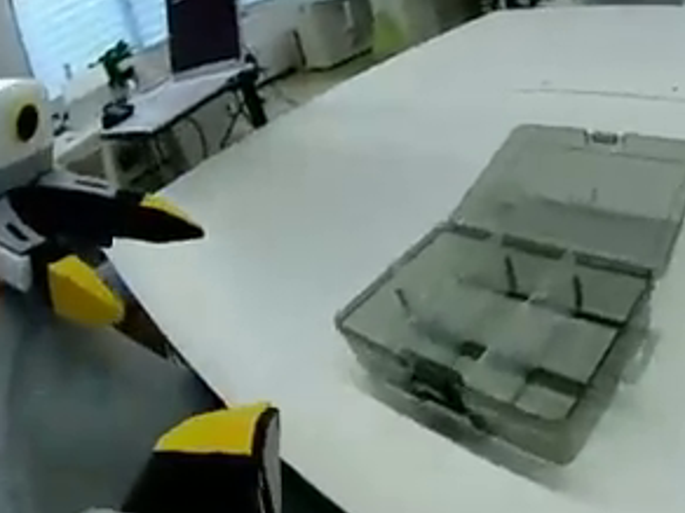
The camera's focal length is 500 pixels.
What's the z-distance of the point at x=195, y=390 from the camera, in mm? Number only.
388
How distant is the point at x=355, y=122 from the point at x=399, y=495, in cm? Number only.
62.8
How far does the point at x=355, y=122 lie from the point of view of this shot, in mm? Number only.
773
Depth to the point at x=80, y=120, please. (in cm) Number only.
236.3
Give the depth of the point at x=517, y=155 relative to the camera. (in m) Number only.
0.373
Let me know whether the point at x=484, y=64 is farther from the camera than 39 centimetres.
yes
